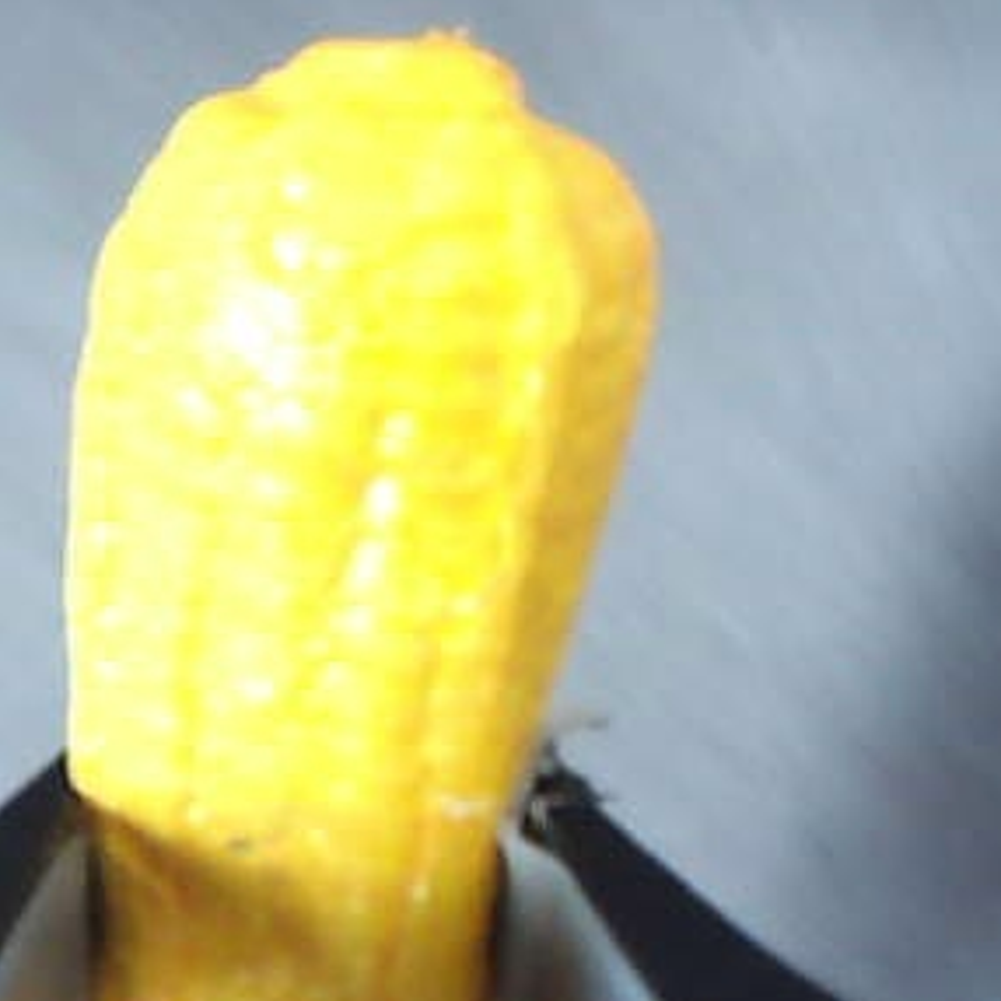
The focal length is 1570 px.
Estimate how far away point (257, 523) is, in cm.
10.0
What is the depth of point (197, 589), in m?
0.103
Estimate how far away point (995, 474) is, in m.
0.268
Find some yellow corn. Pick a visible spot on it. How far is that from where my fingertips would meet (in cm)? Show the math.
Where the fingertips would meet: pixel (299, 792), depth ≈ 13.4 cm
Yellow corn: pixel (362, 369), depth ≈ 9.6 cm
Forward = object depth - fingertip depth = 9.6 - 13.4 = -3.8 cm
Right of the fingertips ≈ 0.4 cm
Down from the fingertips ≈ -3.3 cm
Distance = √(forward² + right² + down²) = √((-3.8)² + 0.4² + (-3.3)²) = 5.0 cm
